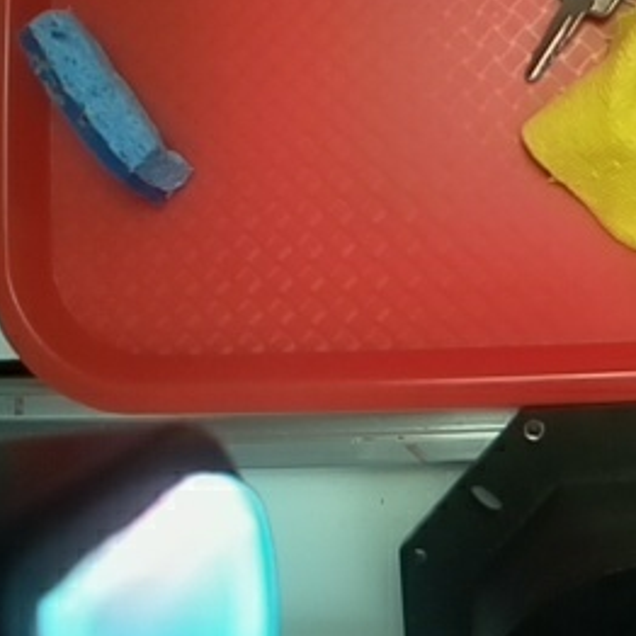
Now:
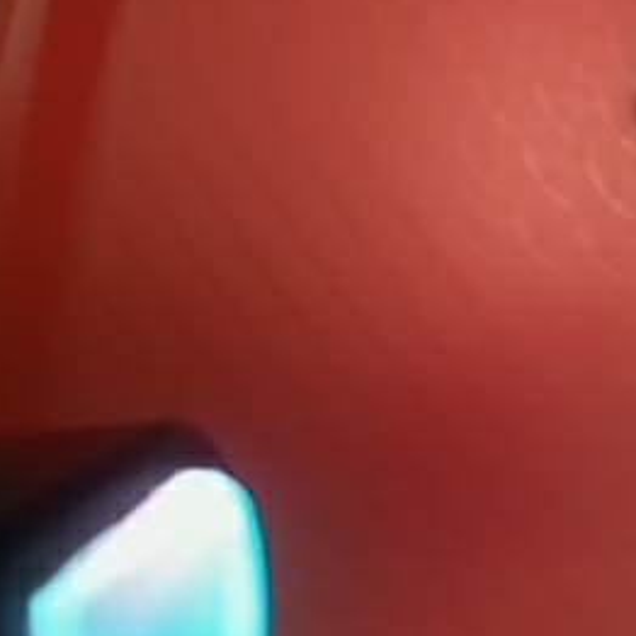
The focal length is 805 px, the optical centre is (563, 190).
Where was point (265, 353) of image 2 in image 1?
[147, 37]
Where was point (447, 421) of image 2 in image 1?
[233, 50]
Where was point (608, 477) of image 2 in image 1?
[315, 60]
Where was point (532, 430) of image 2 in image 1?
[274, 46]
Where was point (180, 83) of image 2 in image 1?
out of view
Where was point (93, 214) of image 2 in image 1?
out of view
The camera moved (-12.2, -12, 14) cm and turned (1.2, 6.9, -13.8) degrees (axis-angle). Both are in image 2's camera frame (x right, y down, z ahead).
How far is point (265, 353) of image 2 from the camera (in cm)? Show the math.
Same point in image 1: (147, 37)
Lens distortion: too large to triangulate
Estimated depth ≈ 13.9 cm
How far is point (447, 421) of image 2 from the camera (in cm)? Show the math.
Same point in image 1: (233, 50)
Lens distortion: small
Corrected for the turn = (233, 50) rotated by (-1.2, -6.9, 13.8) degrees = (160, -31)
Shift in y = -31 − 421 = -452 px
Pixels from centre = -31 − 190 = -221 px
Depth = (focal length × move down − pixels from centre × move ahead) ÷ shift = (805 × (-12) − (-221) × 14) ÷ (-452) = (-9660 − (-3094)) ÷ (-452) = -6566 ÷ (-452) = 14.5 cm
